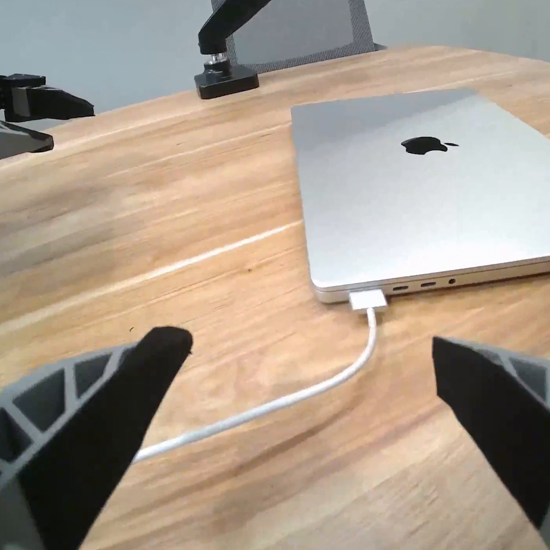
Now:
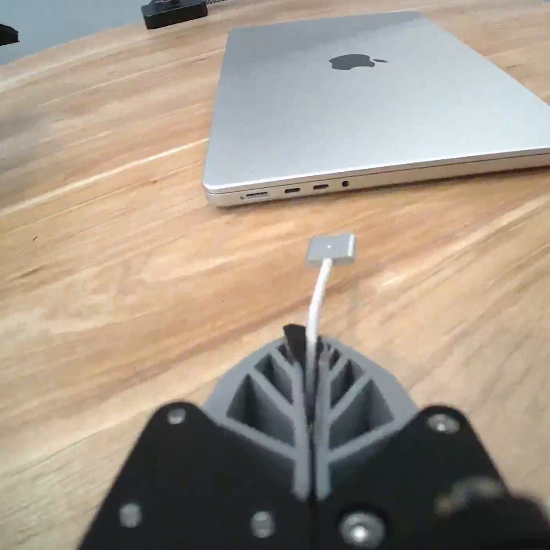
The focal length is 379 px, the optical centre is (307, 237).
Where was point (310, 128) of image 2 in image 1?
[405, 219]
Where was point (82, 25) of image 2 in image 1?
[121, 84]
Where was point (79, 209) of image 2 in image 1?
[175, 297]
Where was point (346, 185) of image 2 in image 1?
[452, 282]
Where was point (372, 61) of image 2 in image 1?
[444, 145]
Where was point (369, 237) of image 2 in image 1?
[486, 337]
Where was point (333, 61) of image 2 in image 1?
[406, 145]
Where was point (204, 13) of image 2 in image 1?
[255, 85]
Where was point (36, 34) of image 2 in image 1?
[77, 91]
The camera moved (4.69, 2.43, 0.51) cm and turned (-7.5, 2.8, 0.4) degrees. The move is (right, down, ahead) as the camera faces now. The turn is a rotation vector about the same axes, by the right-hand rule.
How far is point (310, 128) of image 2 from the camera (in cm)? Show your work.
Match in image 1: (405, 219)
Lens distortion: small
Without the rotation = (405, 219) rotated by (7.5, -2.8, -0.4) degrees = (386, 169)
Parallax in x = 386 - 310 = 76 px
Pixels from centre = 386 - 307 = 79 px
Depth = (focal length × move right - pixels from centre × move ahead) / parallax = (379 × 4.69 - 79 × 0.51) / 76 = (1777.51 - 40.29) / 76 = 1737.22 / 76 = 22.9 cm
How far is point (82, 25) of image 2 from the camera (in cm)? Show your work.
Match in image 1: (121, 84)
Lens distortion: too large to triangulate
Depth ≈ 147.0 cm
